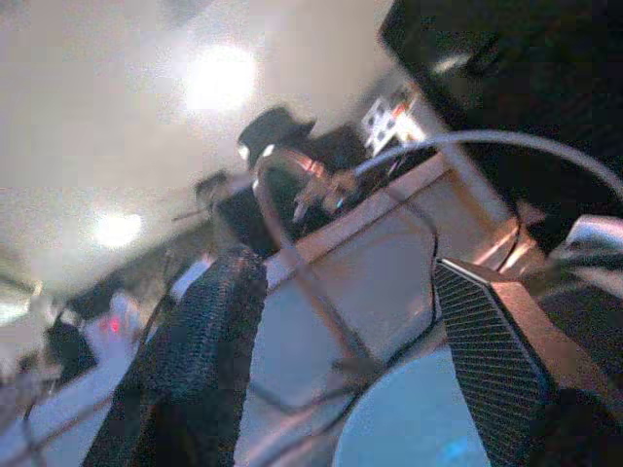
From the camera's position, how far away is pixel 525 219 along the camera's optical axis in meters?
0.57

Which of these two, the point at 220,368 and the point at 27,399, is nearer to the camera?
the point at 220,368

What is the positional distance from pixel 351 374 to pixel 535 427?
46.0 centimetres

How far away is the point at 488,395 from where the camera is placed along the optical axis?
3.08 inches

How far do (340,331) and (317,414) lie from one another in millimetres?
115

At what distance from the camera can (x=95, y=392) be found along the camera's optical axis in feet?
1.55

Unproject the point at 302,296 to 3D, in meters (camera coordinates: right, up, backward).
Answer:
(-0.019, -0.087, -0.579)

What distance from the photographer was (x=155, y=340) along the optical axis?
69 mm

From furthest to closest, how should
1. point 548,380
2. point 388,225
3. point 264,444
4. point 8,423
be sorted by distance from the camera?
point 388,225 > point 264,444 > point 8,423 > point 548,380

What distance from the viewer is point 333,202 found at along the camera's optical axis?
37.8 cm

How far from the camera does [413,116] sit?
2.140ft

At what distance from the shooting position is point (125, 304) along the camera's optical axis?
52.1 centimetres

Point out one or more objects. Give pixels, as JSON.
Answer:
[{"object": "plate", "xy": [419, 428]}]

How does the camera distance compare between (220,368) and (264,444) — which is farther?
(264,444)

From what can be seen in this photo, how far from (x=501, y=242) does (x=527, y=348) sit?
2.325 feet

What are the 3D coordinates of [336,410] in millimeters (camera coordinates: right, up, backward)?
(28, -237, -540)

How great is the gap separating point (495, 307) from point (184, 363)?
0.06 m

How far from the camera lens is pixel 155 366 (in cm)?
6.3
